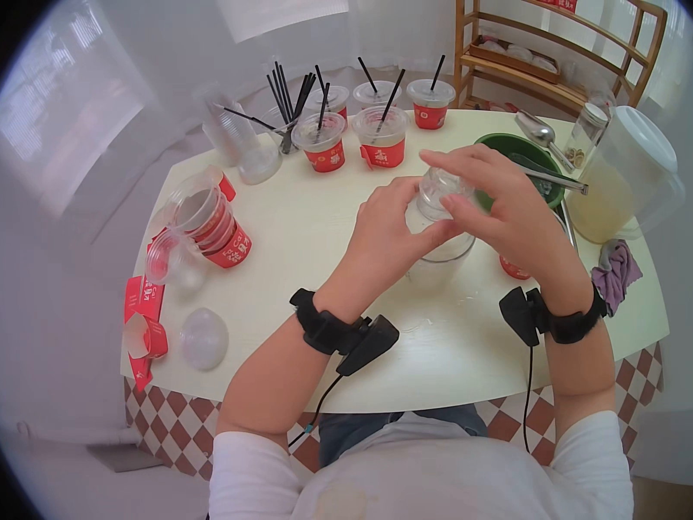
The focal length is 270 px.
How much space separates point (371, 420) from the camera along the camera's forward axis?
0.441 metres

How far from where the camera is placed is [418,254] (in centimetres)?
21.9

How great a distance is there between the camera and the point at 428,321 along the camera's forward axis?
35.1 centimetres

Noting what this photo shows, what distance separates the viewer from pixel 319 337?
0.728 feet

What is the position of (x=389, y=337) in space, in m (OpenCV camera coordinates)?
(0.040, 0.073, 0.243)

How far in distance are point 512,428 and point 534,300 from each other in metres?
0.987

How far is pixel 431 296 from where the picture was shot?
35.8cm

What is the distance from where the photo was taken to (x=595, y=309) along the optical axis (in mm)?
159

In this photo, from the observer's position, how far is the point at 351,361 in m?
0.254

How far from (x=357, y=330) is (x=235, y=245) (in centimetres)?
27.4

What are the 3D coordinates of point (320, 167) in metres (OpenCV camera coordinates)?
(-0.052, -0.175, 0.482)

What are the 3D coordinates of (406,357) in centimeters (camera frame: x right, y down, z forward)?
(8.2, 13.4, 34.5)

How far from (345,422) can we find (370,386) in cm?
16.6

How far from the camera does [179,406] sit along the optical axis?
3.494ft

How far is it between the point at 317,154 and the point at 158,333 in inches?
17.46

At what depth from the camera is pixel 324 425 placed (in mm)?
459
